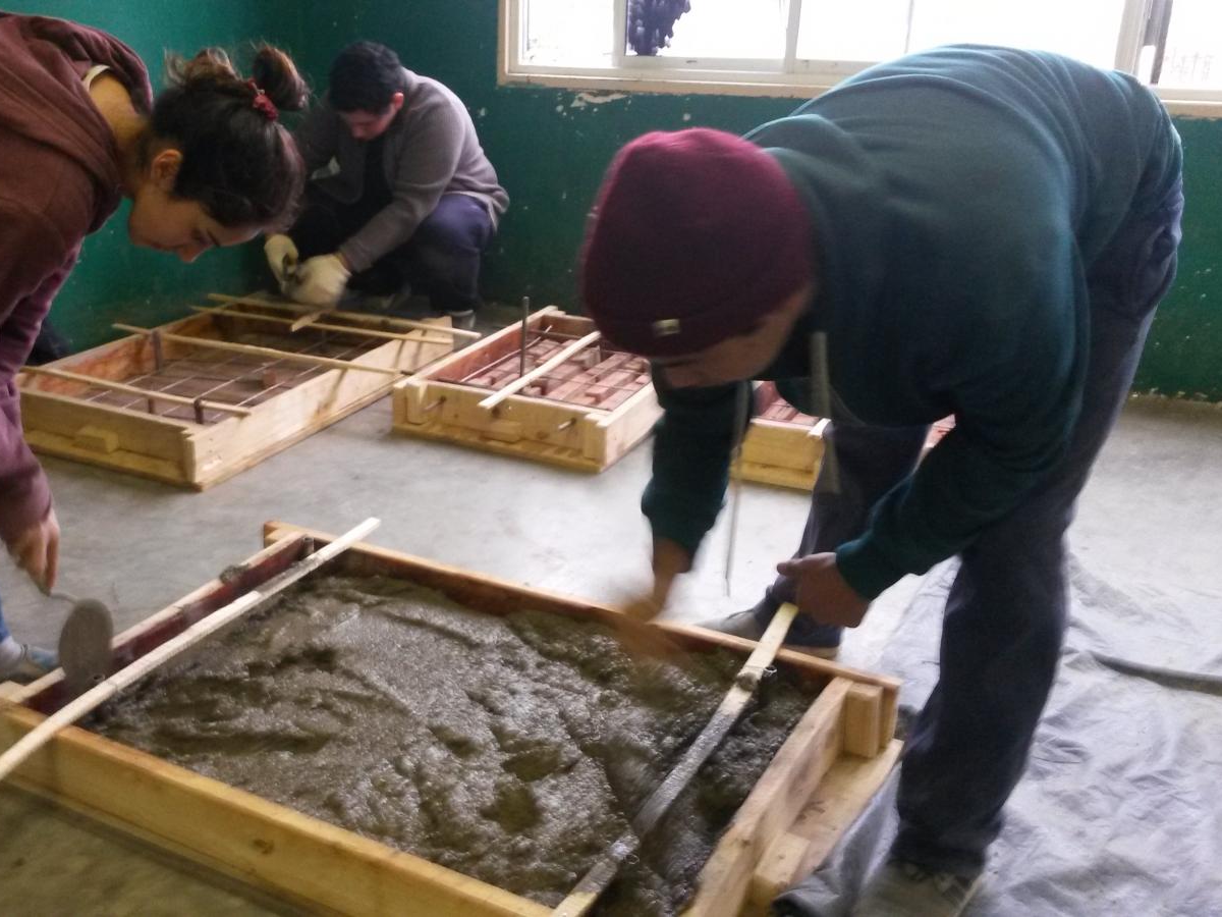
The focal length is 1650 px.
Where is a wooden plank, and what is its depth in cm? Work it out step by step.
Position in the image: (557, 604)
Edge pixels: (264, 531), (899, 687)
Size in pixels = sqrt((899 - 264)^2 + (687 - 531)^2) = 654 px
Actual size: about 121.3 cm
Depth = focal length * actual size / size in pixels = 1650 * 121.3 / 654 = 306.0 cm
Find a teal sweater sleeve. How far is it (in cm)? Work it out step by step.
Position in the image: (982, 444)
Edge pixels: (872, 597), (1079, 294)
Size in pixels = sqrt((1079 - 872)^2 + (597 - 294)^2) = 367 px
Actual size: about 46.1 cm
Depth = focal length * actual size / size in pixels = 1650 * 46.1 / 367 = 207.3 cm
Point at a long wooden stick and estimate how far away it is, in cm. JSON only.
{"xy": [164, 656], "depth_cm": 276.8}
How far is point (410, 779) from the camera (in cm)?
257.9
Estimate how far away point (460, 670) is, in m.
2.85
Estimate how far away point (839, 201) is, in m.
1.93
